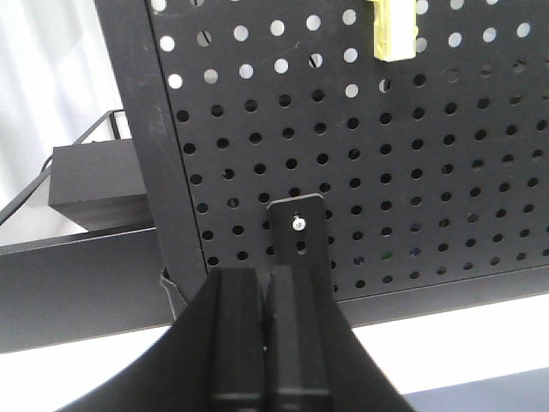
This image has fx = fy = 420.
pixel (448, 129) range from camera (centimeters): 21.2
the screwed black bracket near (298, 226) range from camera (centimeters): 22.1
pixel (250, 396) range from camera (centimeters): 6.7
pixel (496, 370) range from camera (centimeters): 23.5
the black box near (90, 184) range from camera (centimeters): 27.1
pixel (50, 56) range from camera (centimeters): 86.5
